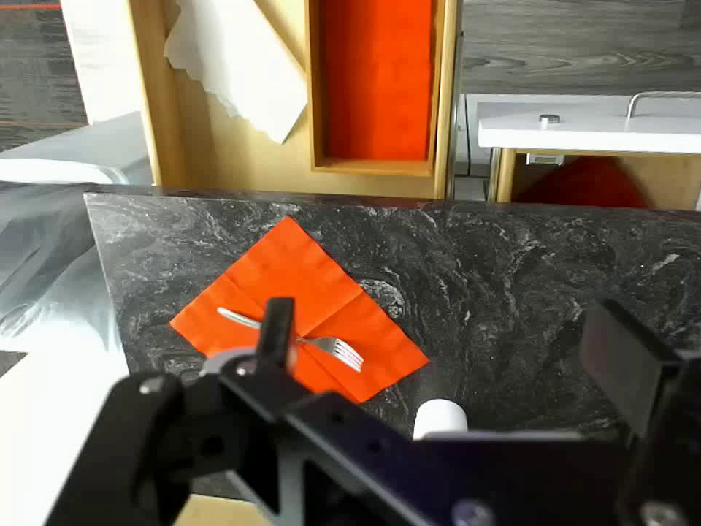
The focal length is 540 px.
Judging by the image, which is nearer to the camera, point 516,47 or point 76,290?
point 76,290

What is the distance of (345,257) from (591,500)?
0.546 meters

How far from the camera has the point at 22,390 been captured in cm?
124.3

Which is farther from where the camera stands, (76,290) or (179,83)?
(76,290)

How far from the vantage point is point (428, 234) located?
1.952ft

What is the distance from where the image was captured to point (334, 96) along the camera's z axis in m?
0.685

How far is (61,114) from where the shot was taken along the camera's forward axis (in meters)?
1.583

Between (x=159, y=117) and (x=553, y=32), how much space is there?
1.074 m

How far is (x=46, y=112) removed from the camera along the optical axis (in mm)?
1590

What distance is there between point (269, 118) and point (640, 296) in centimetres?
49.7

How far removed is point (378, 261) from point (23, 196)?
0.836 meters

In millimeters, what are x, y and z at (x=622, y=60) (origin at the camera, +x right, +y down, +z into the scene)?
(679, -507, 1354)

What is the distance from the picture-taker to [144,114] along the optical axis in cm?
67.5

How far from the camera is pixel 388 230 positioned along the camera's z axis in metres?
0.601

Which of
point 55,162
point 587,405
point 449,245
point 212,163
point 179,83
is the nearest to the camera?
point 449,245

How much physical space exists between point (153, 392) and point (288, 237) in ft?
1.731

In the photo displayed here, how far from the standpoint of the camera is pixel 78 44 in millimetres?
1460

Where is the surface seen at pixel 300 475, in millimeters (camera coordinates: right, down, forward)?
(-9, 38, 96)

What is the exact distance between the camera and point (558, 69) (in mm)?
1387

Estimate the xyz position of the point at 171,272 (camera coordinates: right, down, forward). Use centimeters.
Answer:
(-22.9, 1.3, 68.1)

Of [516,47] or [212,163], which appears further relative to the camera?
[516,47]

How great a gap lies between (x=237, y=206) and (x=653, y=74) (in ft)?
4.009

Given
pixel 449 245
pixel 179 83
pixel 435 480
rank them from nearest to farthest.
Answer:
pixel 435 480 < pixel 449 245 < pixel 179 83
